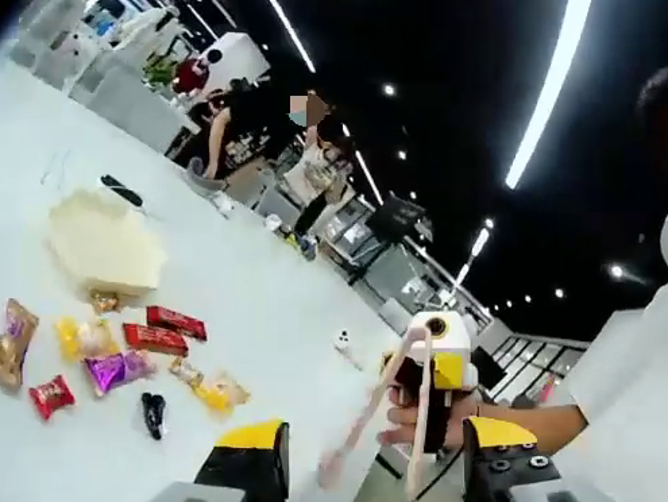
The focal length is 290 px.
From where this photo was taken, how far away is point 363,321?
I'd say 1.35 m.
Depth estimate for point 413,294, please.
5.69 m or so.
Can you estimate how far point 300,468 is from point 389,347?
I'd say 1.09 m.
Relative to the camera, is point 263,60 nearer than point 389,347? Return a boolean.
false
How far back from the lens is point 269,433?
It's 0.09 m away.
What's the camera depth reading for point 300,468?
Point 300,468 sits about 0.27 m away.
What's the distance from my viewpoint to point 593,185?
It's roughly 1.86 m from the lens.
